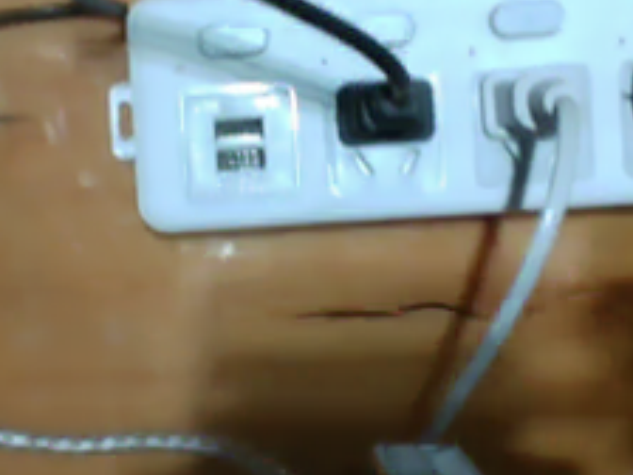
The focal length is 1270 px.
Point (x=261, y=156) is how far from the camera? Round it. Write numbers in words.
Fourteen inches.
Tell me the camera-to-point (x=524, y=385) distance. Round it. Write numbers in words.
Sixteen inches.
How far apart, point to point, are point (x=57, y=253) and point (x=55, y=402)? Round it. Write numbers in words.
Two inches.
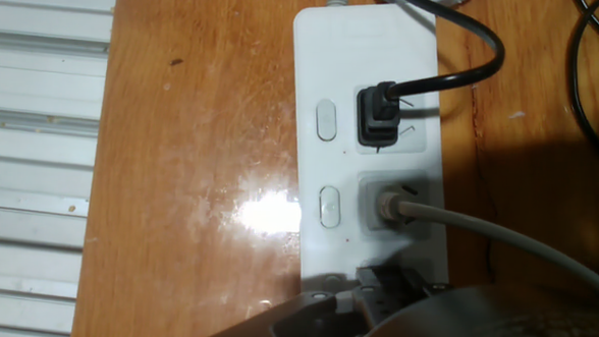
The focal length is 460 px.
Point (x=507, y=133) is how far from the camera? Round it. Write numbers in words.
Ten inches.
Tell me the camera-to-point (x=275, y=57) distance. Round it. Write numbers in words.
Ten inches.
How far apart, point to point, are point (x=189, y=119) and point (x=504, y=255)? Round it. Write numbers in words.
Seven inches.
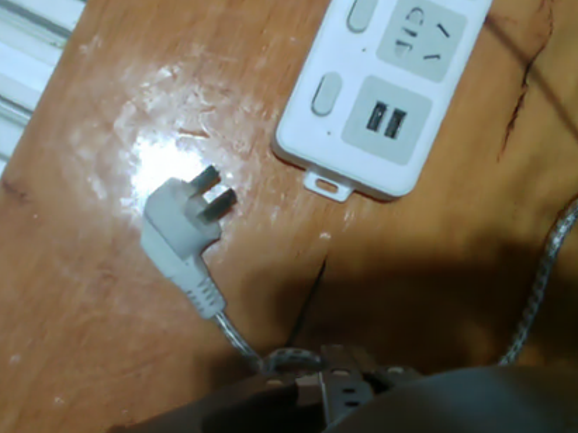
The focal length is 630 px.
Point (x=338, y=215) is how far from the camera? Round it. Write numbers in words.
Thirteen inches.
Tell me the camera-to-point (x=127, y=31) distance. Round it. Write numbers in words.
Thirteen inches.
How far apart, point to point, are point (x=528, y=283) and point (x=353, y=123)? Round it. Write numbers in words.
Five inches.
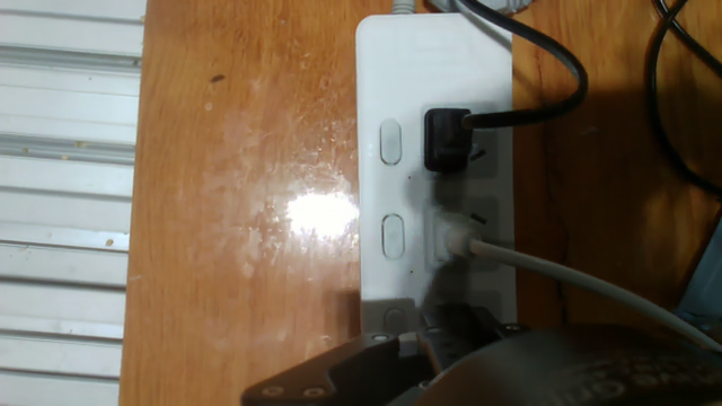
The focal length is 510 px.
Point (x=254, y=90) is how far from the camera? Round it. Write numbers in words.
Ten inches.
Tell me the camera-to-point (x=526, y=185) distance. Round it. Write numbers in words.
Ten inches.
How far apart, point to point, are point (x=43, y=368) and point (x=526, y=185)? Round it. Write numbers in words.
Ten inches.
